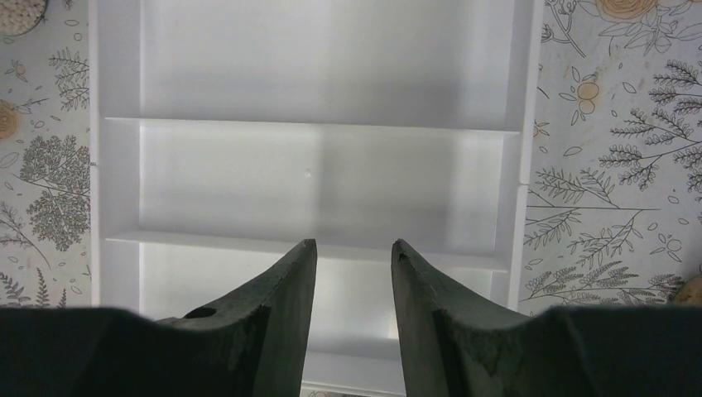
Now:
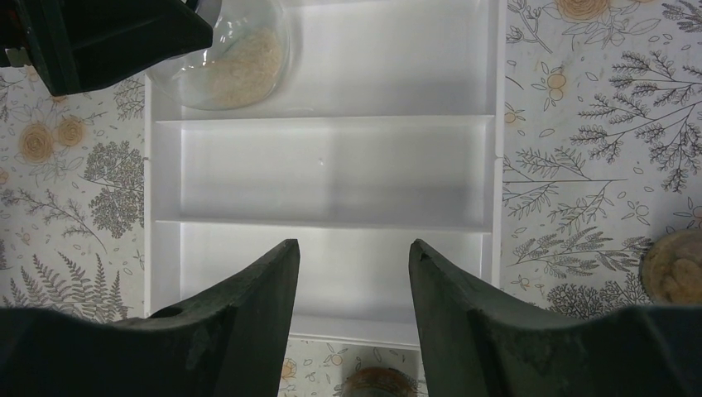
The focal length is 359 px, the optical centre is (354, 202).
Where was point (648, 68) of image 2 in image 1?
[695, 81]
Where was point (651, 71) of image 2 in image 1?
[698, 85]
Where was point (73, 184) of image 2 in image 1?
[6, 184]
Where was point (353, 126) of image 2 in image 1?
[347, 132]
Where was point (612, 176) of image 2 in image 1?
[643, 205]
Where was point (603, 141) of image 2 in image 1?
[636, 163]
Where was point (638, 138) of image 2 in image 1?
[677, 162]
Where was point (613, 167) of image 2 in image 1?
[645, 194]
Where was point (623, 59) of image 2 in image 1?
[667, 69]
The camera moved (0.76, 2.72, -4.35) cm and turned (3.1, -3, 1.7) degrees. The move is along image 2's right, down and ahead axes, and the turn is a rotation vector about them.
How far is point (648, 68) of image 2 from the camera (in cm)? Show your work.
Same point in image 1: (695, 81)
Lens distortion: small
Without the rotation = (695, 81) rotated by (-3.1, 3, -1.7) degrees = (722, 86)
Parallax in x = 722 − 648 = 74 px
Pixels from centre = 722 − 354 = 368 px
Depth = (focal length × move right − pixels from centre × move ahead) / parallax = (359 × 0.76 − 368 × (-4.35)) / 74 = (272.84 − (-1600.8)) / 74 = 1873.64 / 74 = 25.3 cm
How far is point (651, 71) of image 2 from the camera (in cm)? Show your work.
Same point in image 1: (698, 85)
Lens distortion: small
Without the rotation = (698, 85) rotated by (-3.1, 3, -1.7) degrees = (726, 90)
Parallax in x = 726 − 651 = 75 px
Pixels from centre = 726 − 354 = 372 px
Depth = (focal length × move right − pixels from centre × move ahead) / parallax = (359 × 0.76 − 372 × (-4.35)) / 75 = (272.84 − (-1618.2)) / 75 = 1891.04 / 75 = 25.2 cm
